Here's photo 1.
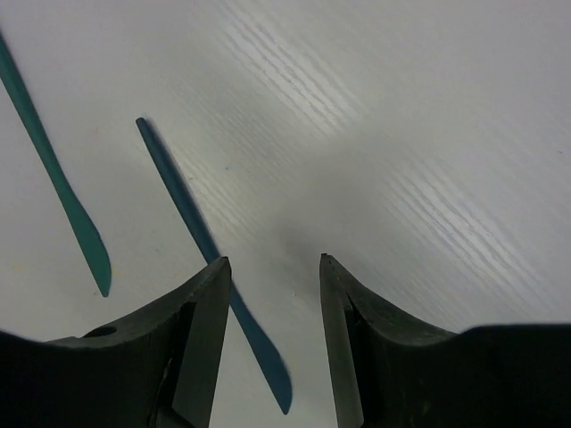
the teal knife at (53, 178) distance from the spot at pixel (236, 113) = 121 millimeters.
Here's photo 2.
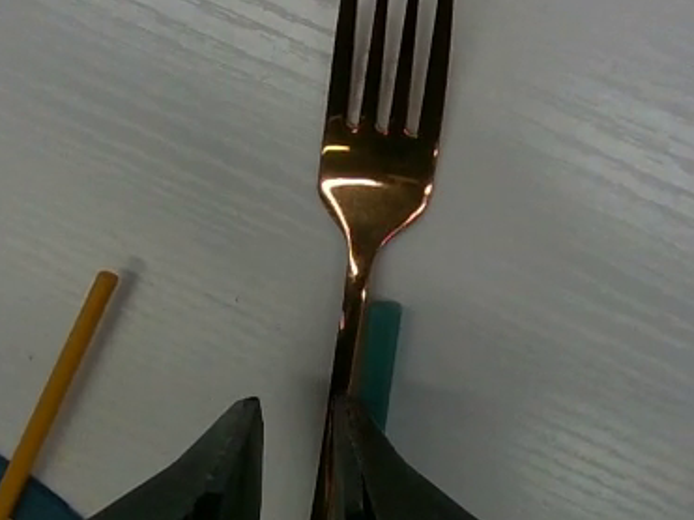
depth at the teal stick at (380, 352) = 159 millimeters.
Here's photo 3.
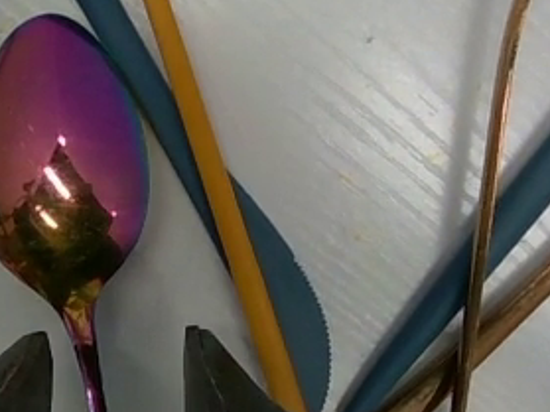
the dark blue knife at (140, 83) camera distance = 149 millimeters.
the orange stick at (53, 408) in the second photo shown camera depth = 171 millimeters.
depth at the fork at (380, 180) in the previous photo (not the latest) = 151 millimeters.
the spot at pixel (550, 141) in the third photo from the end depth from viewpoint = 161 millimeters.
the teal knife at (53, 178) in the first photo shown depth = 209 millimeters.
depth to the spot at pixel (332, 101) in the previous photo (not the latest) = 149 millimeters.
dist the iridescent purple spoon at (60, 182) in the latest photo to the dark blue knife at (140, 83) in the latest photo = 25 millimeters.
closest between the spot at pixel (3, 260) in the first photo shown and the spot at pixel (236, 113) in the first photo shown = The spot at pixel (236, 113) in the first photo shown.
